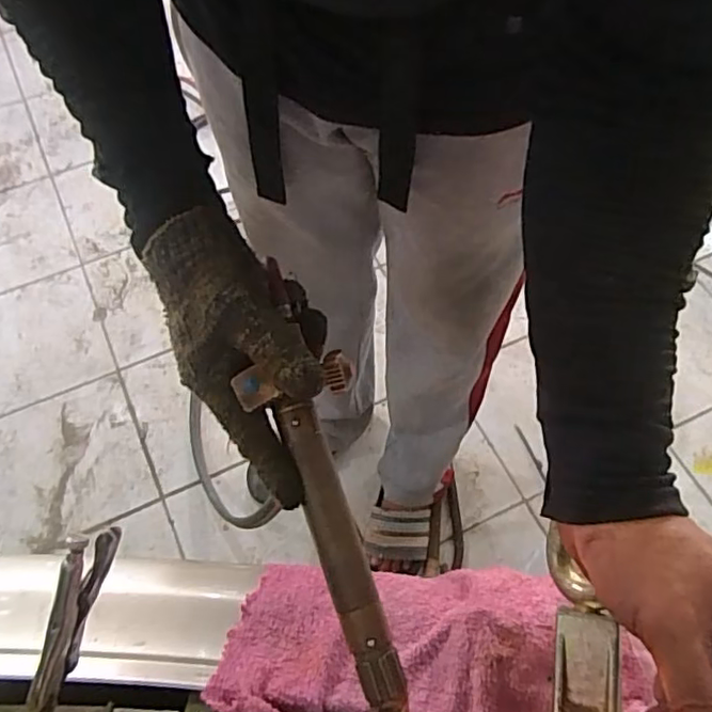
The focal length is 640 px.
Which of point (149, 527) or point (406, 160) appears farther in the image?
point (149, 527)

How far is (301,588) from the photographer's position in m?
0.506

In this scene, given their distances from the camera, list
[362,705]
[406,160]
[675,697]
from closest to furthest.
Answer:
[675,697]
[362,705]
[406,160]

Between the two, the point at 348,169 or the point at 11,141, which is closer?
the point at 348,169

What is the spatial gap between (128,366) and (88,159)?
0.674m

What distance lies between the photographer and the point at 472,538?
1.160 metres

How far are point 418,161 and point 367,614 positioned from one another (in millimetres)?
380

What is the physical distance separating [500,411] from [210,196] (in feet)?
3.212

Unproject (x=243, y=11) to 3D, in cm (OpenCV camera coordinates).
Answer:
(-8.7, -26.6, 51.7)

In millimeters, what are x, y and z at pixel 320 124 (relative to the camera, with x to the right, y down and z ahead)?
(-31, -205, 586)

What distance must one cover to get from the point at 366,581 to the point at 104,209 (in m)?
1.481

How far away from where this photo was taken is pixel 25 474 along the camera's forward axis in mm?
1288

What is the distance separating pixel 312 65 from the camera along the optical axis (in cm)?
53.6

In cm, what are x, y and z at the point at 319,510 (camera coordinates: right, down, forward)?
(-2.1, 9.1, 36.9)

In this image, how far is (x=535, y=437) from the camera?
125.7 cm

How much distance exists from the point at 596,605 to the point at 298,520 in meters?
0.887

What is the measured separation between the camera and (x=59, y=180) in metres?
1.689

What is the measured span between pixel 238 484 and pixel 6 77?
1476 millimetres

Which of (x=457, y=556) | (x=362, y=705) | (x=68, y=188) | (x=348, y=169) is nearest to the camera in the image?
(x=362, y=705)

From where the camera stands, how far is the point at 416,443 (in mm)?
1022

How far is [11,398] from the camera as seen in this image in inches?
54.33

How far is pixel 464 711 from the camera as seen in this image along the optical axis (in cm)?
42.8

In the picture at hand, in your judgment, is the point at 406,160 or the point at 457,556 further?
the point at 457,556
